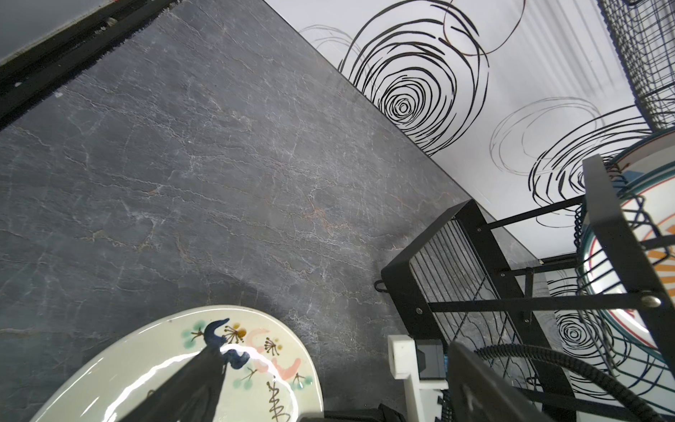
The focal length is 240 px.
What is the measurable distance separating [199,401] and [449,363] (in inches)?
3.52

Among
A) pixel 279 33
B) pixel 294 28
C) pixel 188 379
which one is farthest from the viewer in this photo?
pixel 294 28

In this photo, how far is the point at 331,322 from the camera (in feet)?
0.94

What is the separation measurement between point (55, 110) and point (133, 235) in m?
0.12

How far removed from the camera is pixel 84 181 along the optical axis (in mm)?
197

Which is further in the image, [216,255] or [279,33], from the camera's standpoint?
[279,33]

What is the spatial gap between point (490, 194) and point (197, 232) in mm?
727

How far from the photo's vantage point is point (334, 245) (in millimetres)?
325

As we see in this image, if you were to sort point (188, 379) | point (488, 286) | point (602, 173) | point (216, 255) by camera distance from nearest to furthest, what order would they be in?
point (188, 379) → point (216, 255) → point (602, 173) → point (488, 286)

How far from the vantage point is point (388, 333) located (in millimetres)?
331

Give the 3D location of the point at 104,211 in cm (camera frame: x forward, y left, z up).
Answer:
(19.7, 19.2, -0.1)

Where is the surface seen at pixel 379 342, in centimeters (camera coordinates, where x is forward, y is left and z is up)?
(31.7, -5.6, -16.3)

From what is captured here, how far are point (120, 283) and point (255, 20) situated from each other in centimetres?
38.4

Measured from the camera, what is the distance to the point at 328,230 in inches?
12.91

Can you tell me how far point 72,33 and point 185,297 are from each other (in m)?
0.29

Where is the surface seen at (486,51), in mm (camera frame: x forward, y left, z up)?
(444, -273, 272)

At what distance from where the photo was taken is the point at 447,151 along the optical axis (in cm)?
61.2

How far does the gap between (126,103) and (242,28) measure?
20.6cm

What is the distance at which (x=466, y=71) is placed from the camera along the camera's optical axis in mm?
474

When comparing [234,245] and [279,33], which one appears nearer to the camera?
[234,245]

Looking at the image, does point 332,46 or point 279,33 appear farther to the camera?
point 332,46

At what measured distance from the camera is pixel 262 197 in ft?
0.94

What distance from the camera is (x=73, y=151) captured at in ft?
0.65
